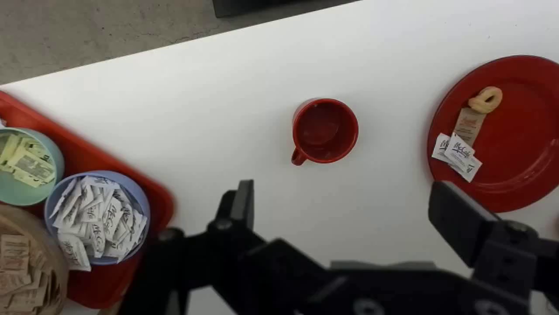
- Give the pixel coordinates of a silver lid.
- I can't find the silver lid in this picture.
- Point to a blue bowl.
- (141, 197)
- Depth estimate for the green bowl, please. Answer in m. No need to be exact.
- 0.49 m
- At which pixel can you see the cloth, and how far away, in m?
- I'd need a view that shows the cloth, and this one doesn't.
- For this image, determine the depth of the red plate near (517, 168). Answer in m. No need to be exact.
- 0.55 m
